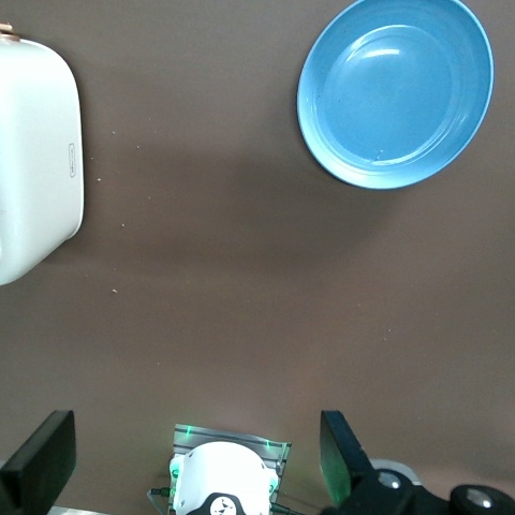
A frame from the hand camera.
The blue plate at x=397, y=77 gets reached by a sideways scan starting at the image centre if the scan goes which way, left or right?
Answer:
right
Which side of the image, left or right, is nearer to the blue plate at x=397, y=77?
Answer:
right
